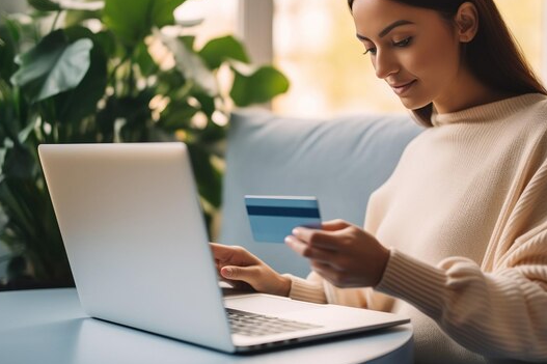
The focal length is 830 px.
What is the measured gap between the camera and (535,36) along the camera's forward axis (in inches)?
106

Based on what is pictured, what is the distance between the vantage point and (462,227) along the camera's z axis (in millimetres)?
1167

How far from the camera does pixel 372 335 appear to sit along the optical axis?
3.28 ft

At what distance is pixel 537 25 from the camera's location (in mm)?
2698

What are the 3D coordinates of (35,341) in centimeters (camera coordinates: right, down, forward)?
(-29, 19, 101)

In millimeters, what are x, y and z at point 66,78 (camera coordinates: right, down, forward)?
(-460, -231, 1859)

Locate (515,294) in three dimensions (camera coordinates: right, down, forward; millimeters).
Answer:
(291, 135, 997)

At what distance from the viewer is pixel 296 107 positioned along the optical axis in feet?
8.74

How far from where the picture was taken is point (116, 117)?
2093mm

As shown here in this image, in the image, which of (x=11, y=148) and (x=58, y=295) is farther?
(x=11, y=148)

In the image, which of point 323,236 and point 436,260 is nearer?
point 323,236

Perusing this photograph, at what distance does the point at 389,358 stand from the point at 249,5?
1820 mm

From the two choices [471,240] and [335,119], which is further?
[335,119]

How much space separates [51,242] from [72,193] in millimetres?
1055

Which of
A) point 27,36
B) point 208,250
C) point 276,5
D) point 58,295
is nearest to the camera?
point 208,250

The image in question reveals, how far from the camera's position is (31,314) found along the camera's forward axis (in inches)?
47.2

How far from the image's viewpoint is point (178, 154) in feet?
2.75

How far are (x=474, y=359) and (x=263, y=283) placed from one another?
0.35 meters

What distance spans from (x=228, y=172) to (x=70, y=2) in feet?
1.95

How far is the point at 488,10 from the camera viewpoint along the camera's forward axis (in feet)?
4.14

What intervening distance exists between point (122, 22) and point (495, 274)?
4.41ft

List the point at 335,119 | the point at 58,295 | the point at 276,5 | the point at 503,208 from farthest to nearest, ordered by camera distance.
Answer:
the point at 276,5 > the point at 335,119 > the point at 58,295 > the point at 503,208

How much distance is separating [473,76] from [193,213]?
64 centimetres
